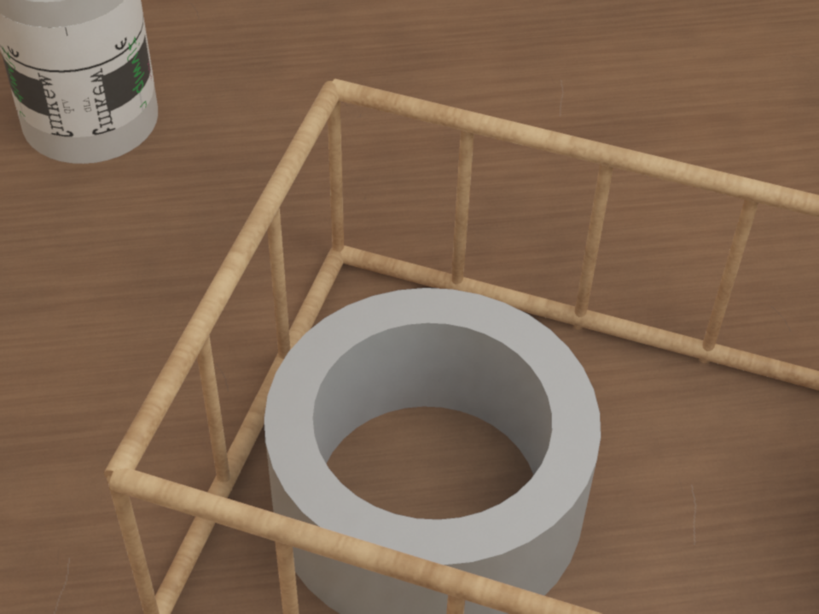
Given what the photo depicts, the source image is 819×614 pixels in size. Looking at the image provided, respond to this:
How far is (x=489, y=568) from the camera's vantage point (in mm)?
415

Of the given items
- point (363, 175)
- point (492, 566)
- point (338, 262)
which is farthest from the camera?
point (363, 175)

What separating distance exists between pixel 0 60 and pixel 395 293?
252mm

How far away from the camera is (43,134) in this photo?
22.43 inches

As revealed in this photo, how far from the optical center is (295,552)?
44.6 cm

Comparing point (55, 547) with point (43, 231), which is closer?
point (55, 547)

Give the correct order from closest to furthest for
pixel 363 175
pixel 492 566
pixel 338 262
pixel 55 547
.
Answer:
pixel 492 566 < pixel 55 547 < pixel 338 262 < pixel 363 175

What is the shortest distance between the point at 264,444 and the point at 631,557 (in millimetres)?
133

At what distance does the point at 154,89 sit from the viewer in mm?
593

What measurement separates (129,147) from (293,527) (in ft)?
0.872

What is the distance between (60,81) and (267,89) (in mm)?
99

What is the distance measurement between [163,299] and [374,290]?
81 millimetres

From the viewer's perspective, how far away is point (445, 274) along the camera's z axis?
0.532 metres

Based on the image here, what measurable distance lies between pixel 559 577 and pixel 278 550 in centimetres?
12.3

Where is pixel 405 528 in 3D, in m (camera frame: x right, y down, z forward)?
(-0.001, 0.066, 0.415)

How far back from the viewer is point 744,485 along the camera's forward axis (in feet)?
1.586

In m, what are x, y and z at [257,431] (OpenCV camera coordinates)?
(-0.053, 0.044, 0.487)

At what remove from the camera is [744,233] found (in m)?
0.462

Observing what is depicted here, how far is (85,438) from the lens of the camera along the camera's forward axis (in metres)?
0.491

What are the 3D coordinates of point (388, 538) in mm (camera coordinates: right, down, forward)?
(-6, 69, 413)

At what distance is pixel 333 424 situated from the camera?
478mm

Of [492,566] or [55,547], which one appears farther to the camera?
[55,547]
